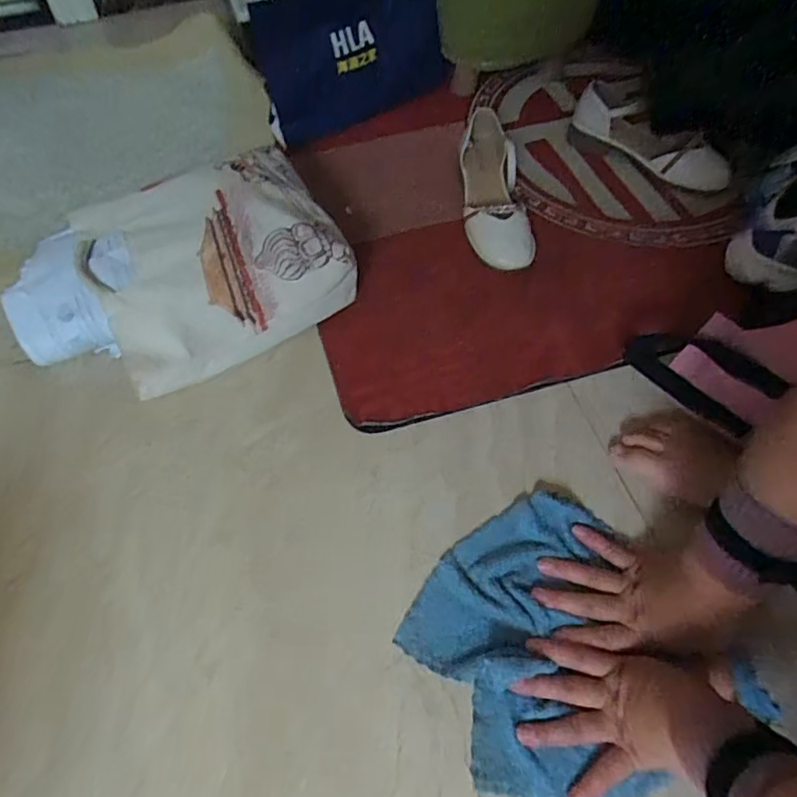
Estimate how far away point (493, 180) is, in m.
0.752
